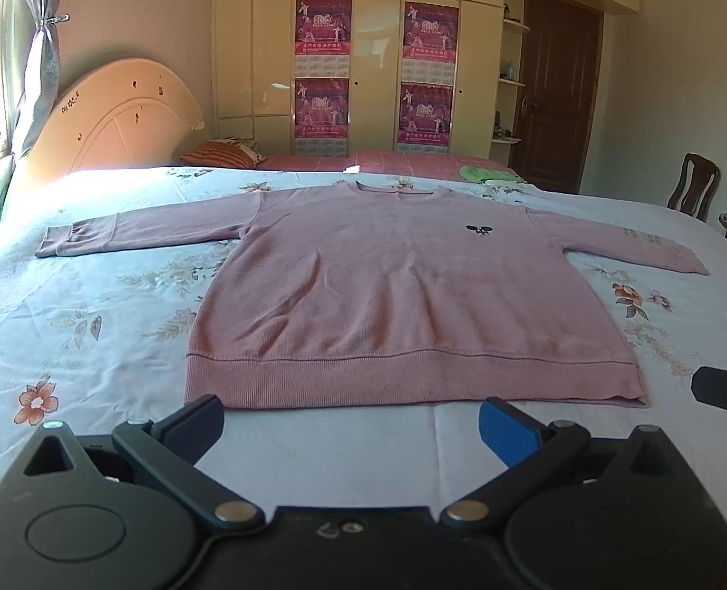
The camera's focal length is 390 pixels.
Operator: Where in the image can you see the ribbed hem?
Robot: column 406, row 384
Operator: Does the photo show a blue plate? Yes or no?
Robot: no
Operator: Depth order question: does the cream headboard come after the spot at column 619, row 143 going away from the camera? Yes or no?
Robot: no
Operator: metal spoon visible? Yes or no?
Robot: no
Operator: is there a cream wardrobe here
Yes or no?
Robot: yes
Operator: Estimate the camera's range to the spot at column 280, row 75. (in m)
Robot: 2.50 meters
